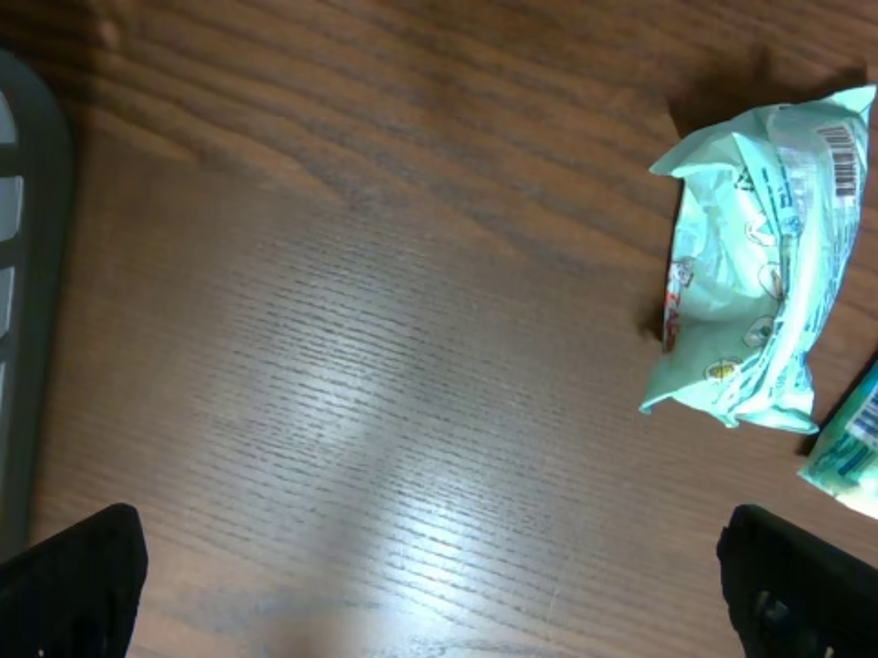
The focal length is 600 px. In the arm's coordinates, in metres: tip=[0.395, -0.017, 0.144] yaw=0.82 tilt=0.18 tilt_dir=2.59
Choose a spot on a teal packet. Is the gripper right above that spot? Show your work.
Teal packet: pixel (772, 167)
Going straight down, the gripper lands at: (441, 310)
Gap right in the image ≈ 0.102 m
Gap up in the image ≈ 0.057 m
Image right, in the arm's axes = (cos(yaw), sin(yaw)) = (cos(0.82), sin(0.82)) = (0.682, 0.731)
Image up, in the arm's axes = (-sin(yaw), cos(yaw)) = (-0.731, 0.682)
Move = gap right × image right + gap up × image up = 0.102 × (0.682, 0.731) + 0.057 × (-0.731, 0.682) = (0.028, 0.113) m
Goal = tip + move = (0.395, -0.017) + (0.028, 0.113) = (0.423, 0.096) m
Length of the move = √(0.028² + 0.113²) = 0.116 m
Lined up (within 0.02 m)? 0.116 ≥ 0.02, so no
